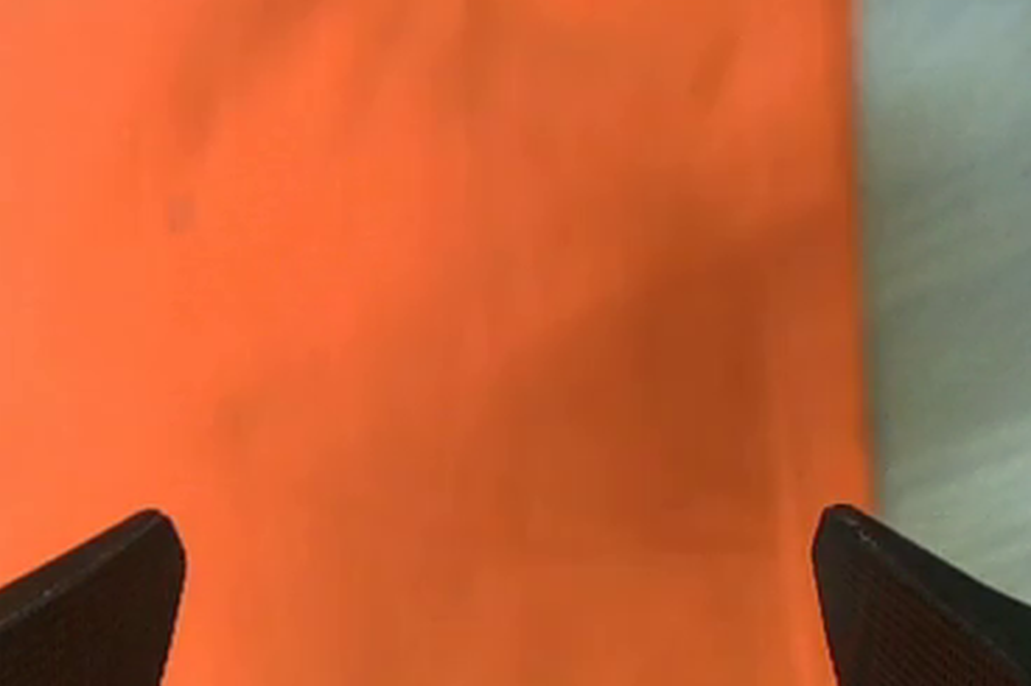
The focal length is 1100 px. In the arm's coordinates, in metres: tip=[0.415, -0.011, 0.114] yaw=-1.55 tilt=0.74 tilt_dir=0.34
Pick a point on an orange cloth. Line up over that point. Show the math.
Orange cloth: at (368, 211)
Where the gripper would land: (630, 401)
Offset right in the picture ≈ -0.060 m
Offset up in the picture ≈ 0.041 m
Picture right, in the arm's axes = (cos(yaw), sin(yaw)) = (cos(-1.55), sin(-1.55)) = (0.021, -1.000)
Picture up, in the arm's axes = (-sin(yaw), cos(yaw)) = (1.000, 0.021)
Move = offset right * picture right + offset up * picture up = -0.060 * (0.021, -1.000) + 0.041 * (1.000, 0.021) = (0.040, 0.061) m
New position = tip + move = (0.415, -0.011) + (0.040, 0.061) = (0.455, 0.050) m
Distance to move = sqrt(0.040^2 + 0.061^2) = 0.073 m
Lined up before the move (within 0.02 m)? 0.073 >= 0.02, so no
